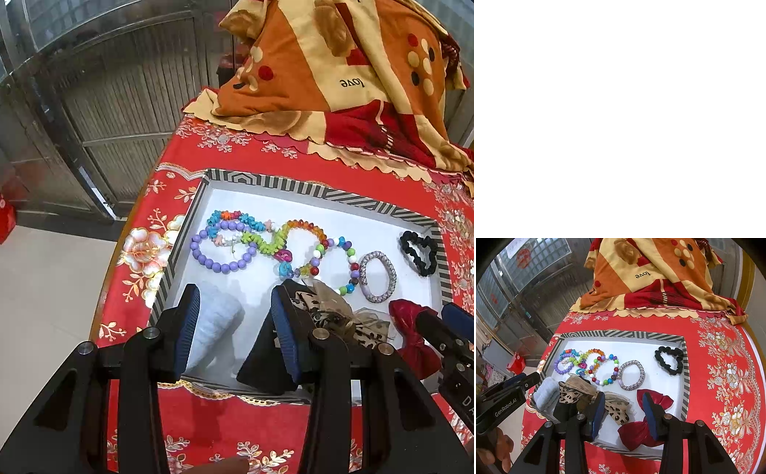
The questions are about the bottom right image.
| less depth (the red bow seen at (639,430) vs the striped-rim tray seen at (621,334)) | red bow |
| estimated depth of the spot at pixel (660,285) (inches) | 12.4 |
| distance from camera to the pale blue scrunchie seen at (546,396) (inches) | 8.0 |
